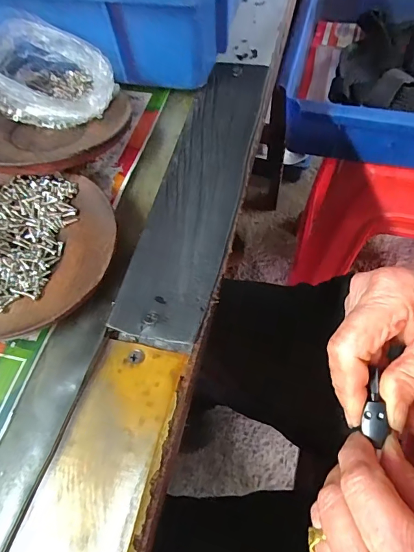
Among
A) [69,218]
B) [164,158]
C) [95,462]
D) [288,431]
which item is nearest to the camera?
[95,462]

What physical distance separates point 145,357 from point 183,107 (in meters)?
0.20

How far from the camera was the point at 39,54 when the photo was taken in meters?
0.29

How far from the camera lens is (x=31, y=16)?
0.873 feet

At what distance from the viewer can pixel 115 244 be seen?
22.5 centimetres

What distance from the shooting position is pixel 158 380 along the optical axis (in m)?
0.20

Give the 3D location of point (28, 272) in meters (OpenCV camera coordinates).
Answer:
(-0.101, -0.002, 0.229)

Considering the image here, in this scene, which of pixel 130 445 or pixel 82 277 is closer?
pixel 130 445

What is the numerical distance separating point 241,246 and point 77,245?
78.5 cm

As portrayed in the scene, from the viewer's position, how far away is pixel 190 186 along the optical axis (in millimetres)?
252

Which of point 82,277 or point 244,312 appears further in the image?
point 244,312

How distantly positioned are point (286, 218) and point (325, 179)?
403mm

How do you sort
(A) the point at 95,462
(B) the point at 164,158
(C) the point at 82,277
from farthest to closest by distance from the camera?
1. (B) the point at 164,158
2. (C) the point at 82,277
3. (A) the point at 95,462

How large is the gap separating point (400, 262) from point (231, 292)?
71.0 cm

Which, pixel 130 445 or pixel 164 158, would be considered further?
pixel 164 158

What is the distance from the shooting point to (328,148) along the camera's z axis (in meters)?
0.43

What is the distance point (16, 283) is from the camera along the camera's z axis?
0.737 ft

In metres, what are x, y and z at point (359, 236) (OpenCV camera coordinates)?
(0.202, -0.052, 0.518)

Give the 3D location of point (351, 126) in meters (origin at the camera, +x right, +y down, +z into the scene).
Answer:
(0.142, -0.146, 0.389)

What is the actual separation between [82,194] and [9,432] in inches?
5.56

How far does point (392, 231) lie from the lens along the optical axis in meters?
0.51

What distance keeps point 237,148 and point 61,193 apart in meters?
0.12

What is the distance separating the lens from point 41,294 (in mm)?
221
